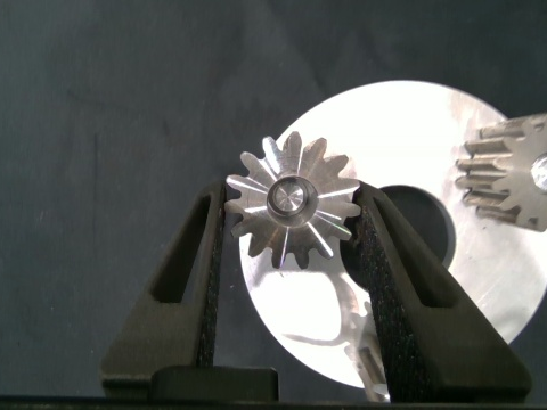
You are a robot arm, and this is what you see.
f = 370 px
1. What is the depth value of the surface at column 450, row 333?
7.3 cm.
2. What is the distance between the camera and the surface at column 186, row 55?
16.3 cm.
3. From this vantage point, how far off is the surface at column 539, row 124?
13.7 cm.
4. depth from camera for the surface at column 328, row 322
16.7 cm.
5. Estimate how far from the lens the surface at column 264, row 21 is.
16.3 cm.
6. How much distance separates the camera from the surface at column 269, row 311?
16.6 cm.
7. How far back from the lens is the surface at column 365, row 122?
15.8 cm.
